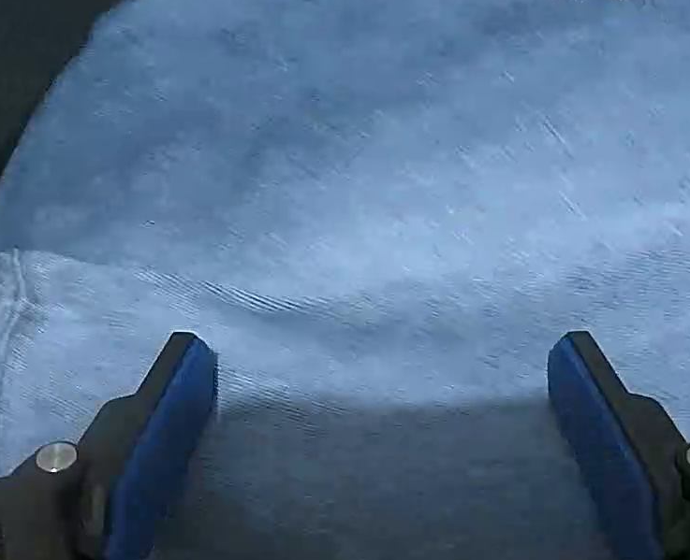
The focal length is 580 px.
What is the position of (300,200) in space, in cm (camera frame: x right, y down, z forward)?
(-1.1, -2.0, 14.5)

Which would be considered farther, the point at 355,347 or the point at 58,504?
the point at 355,347

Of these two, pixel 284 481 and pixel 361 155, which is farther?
pixel 361 155

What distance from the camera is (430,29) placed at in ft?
0.526

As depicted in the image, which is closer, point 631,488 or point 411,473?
point 631,488

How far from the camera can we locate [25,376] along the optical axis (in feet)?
0.410

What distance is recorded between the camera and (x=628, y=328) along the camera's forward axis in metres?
0.118

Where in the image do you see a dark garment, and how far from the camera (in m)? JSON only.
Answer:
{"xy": [4, 13], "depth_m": 0.234}

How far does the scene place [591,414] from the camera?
0.311 feet

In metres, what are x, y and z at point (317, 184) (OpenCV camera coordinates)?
(-0.007, -0.024, 0.146)

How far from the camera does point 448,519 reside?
0.107 metres

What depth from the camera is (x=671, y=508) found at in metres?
0.068

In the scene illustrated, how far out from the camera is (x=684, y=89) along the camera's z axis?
14.8 cm

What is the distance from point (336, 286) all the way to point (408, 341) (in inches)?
0.84

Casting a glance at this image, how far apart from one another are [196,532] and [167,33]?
137mm

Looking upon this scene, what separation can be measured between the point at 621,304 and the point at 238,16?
0.133m

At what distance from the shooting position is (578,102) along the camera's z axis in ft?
0.492

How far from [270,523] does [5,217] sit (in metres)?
0.130

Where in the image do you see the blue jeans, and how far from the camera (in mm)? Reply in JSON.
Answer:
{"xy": [473, 173], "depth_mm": 143}
